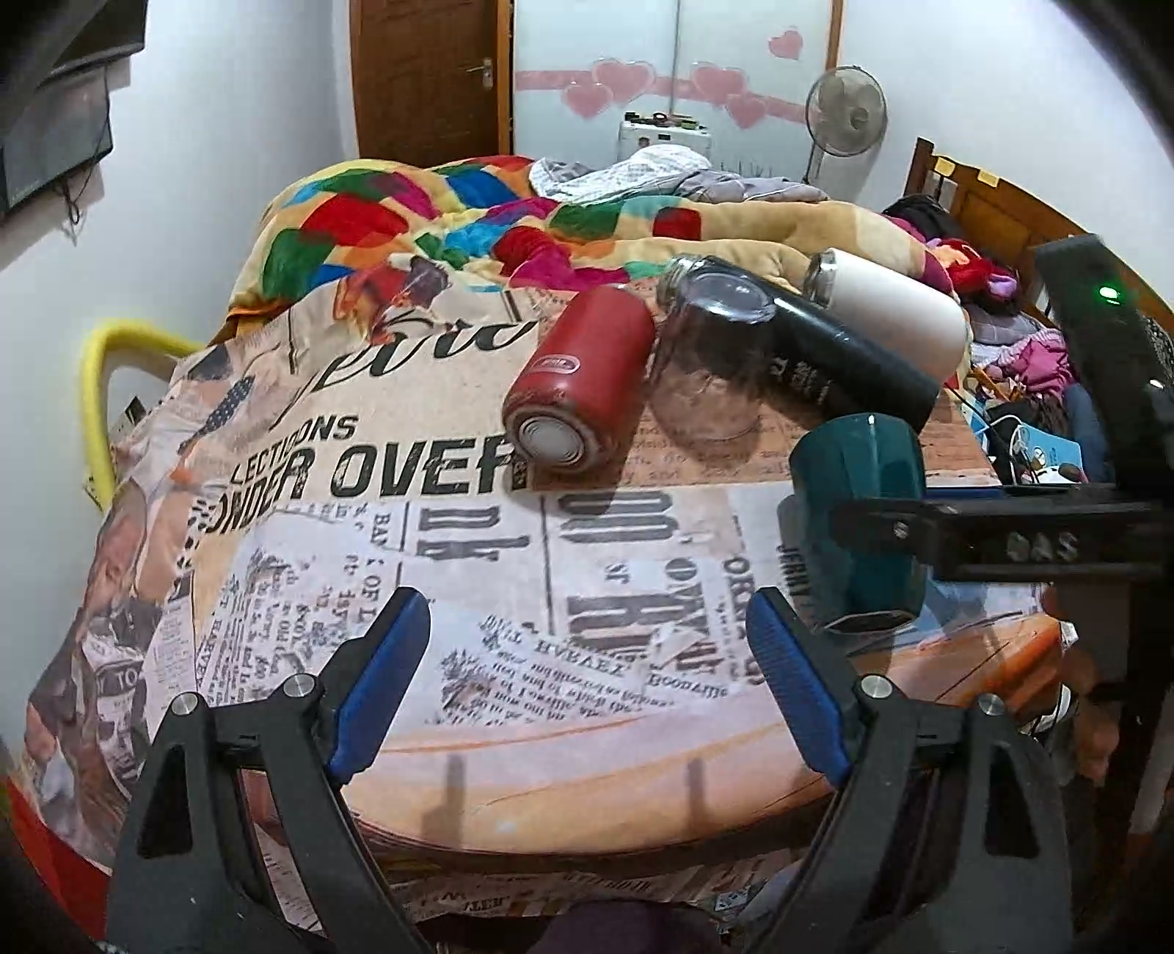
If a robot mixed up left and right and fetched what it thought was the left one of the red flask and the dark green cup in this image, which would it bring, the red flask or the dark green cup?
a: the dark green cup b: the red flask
a
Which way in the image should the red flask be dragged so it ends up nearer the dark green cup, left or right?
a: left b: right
b
